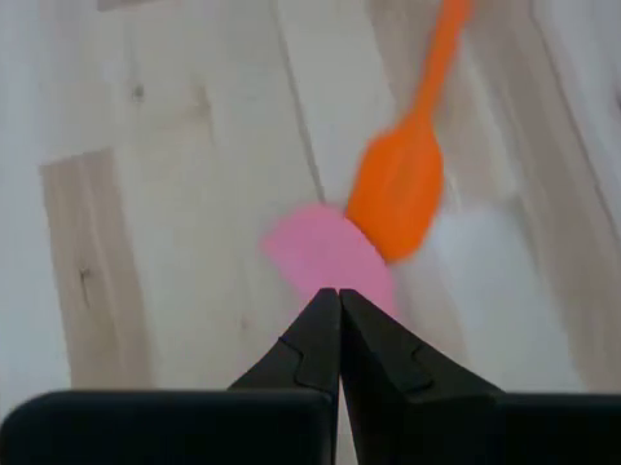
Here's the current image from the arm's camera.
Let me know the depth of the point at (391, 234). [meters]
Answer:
0.190 meters
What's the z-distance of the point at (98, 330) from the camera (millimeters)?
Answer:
191 millimeters
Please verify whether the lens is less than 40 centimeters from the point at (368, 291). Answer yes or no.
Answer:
Yes
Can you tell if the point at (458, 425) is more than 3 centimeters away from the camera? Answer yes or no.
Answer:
Yes
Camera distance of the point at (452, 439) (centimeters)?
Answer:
4.4 centimeters
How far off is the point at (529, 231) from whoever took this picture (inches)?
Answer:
7.5 inches
